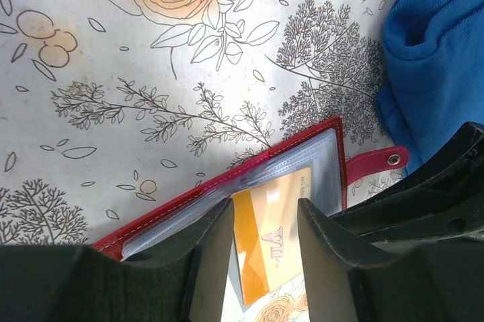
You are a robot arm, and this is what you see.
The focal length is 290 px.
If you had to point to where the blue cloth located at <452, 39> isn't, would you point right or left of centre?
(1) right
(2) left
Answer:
2
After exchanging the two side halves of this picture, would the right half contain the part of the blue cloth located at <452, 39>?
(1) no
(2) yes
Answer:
1
